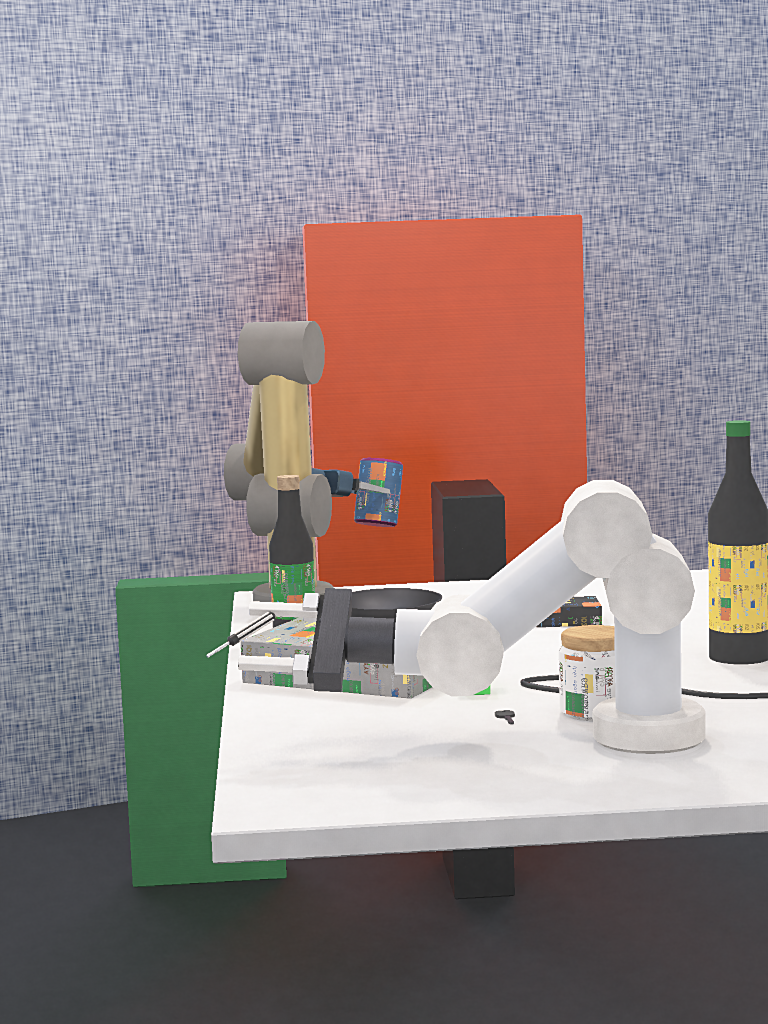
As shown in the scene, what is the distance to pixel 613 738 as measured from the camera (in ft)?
6.036

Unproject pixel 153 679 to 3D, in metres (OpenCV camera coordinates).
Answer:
(-0.523, 0.380, 3.983)

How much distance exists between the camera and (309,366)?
254.5 cm

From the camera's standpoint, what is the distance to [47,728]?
15.086 ft

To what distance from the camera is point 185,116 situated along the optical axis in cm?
453.5

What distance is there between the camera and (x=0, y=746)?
455.8 cm

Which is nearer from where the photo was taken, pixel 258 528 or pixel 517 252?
pixel 258 528

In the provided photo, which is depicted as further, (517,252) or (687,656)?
(517,252)

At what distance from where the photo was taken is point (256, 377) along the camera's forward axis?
8.400ft

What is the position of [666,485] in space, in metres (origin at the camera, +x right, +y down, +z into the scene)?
(0.837, -0.079, 5.206)

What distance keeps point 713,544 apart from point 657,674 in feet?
1.326

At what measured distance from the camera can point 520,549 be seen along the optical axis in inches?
177.31

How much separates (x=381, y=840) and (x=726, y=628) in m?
0.725

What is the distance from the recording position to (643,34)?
499.5 cm

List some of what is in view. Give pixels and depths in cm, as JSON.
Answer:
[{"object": "box", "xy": [576, 613], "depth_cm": 244.9}, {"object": "jar", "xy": [586, 669], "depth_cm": 194.6}]

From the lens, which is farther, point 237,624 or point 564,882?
point 564,882

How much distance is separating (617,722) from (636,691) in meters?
0.039

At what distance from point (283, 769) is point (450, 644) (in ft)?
0.710
